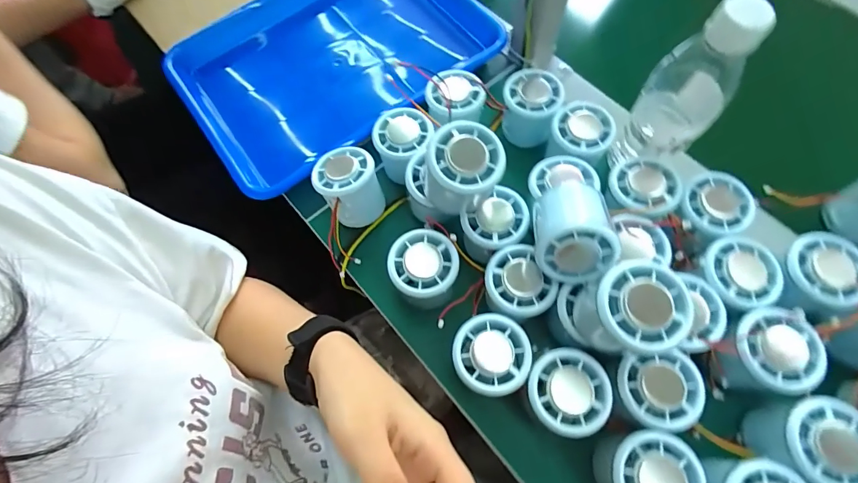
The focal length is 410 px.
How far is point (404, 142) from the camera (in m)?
0.382
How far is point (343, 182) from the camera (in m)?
0.358
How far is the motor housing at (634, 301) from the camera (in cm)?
28.1
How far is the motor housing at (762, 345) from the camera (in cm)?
31.6
